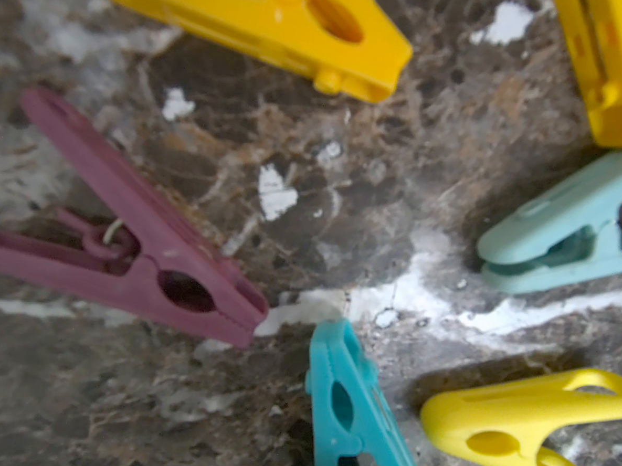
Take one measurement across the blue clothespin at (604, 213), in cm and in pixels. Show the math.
Actual size ≈ 2.5 cm
Edge pixels: (591, 163), (619, 272)
Apparent size = √((619 - 591)² + (272 - 163)²) = 113 px
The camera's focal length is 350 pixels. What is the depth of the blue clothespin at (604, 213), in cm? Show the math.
Distance = focal length × actual size / apparent size = 350 × 2.5 / 113 = 7.7 cm
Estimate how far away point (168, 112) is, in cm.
7.1
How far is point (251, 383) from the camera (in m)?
0.09
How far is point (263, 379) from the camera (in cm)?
8.8
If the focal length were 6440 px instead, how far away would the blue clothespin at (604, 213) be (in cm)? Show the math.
Distance = focal length × actual size / apparent size = 6440 × 2.5 / 113 = 142.5 cm
